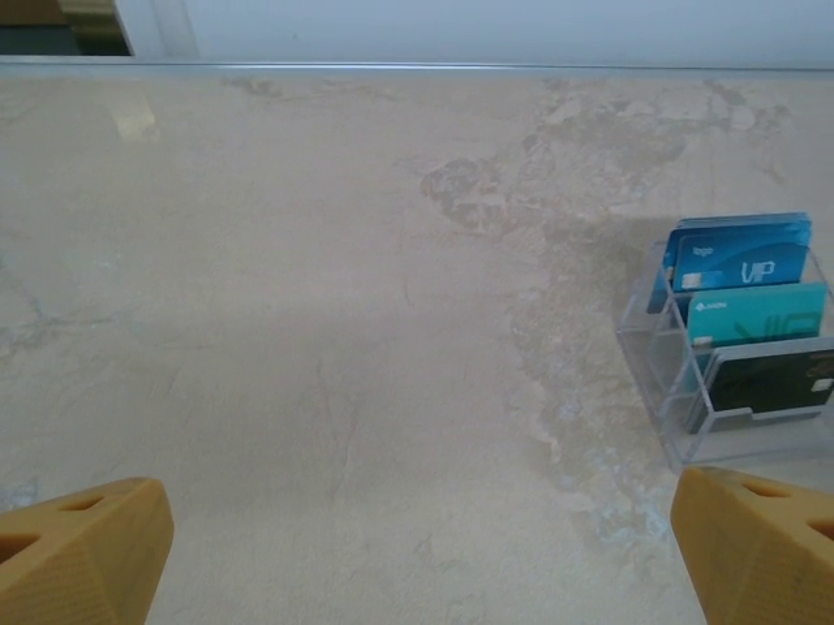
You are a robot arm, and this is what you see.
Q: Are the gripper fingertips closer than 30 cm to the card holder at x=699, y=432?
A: Yes.
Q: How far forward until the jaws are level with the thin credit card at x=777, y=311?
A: The thin credit card at x=777, y=311: 18.9 cm.
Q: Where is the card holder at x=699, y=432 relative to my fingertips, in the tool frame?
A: In the end effector's own frame, reaching the card holder at x=699, y=432 takes a move of 14.8 cm right, 10.1 cm down and 14.0 cm forward.
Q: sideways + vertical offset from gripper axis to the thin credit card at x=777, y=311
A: The gripper should go 20.6 cm right and 5.5 cm down.
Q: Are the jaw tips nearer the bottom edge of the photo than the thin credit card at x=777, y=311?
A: Yes.
